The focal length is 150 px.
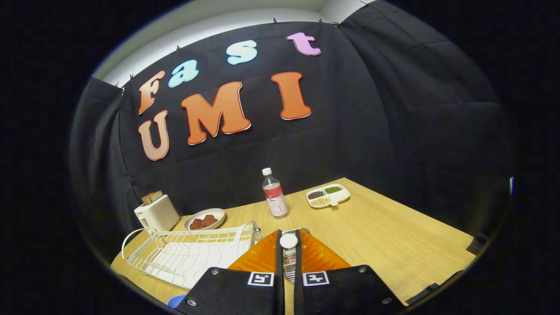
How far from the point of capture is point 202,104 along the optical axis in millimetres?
685

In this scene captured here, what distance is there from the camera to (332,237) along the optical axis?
0.319 metres

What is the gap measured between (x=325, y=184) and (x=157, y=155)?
0.940 meters

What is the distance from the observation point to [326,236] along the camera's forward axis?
0.330 m

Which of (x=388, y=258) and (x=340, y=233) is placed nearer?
(x=388, y=258)

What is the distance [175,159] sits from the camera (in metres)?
0.695

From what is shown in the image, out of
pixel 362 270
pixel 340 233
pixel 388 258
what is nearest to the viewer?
pixel 362 270

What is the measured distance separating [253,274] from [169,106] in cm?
95.7

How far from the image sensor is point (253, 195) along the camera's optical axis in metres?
0.738

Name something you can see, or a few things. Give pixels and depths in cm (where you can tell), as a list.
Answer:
- spoon (288,240): 10.4 cm
- bowl (205,219): 53.6 cm
- dish rack (188,253): 31.6 cm
- divided tray (328,195): 52.2 cm
- bottle (274,193): 46.5 cm
- toaster (156,212)

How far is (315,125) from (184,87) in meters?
0.772

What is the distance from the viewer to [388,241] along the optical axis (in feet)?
0.755

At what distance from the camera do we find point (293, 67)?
2.296 ft

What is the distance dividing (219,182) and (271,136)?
1.196ft

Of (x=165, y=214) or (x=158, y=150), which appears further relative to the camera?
(x=158, y=150)

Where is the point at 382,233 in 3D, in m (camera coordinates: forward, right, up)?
(0.264, 0.243, -0.203)

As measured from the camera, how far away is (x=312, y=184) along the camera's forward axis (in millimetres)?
758

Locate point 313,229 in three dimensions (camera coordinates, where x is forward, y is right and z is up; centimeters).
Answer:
(37.5, 9.1, -22.5)
